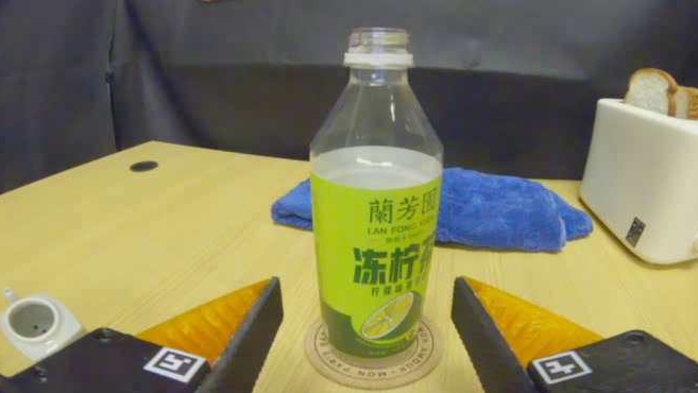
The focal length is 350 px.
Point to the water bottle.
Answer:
[376, 244]

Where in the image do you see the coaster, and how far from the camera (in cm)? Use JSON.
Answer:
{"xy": [373, 366], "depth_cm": 19.7}

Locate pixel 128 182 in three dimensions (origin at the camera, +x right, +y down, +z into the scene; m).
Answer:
(-0.370, -0.008, 0.484)

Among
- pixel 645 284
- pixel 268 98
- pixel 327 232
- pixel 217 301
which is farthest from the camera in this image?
pixel 268 98

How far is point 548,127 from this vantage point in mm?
433

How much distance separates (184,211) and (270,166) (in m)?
0.212

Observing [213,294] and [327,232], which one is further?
[213,294]

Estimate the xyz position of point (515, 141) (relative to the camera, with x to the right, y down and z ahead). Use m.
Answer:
(0.253, -0.087, 0.466)

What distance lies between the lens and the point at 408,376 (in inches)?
7.46

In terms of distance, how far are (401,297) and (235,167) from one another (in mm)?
479

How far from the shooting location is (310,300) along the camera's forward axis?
264 millimetres

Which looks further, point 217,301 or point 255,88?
point 255,88

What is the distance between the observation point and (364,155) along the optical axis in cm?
13.9

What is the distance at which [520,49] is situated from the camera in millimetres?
398

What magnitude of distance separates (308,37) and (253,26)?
0.142 m

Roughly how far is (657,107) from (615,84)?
5.25 inches

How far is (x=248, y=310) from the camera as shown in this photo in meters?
0.127

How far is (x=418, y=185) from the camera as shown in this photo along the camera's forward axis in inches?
5.46

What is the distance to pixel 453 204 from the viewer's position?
15.01 inches
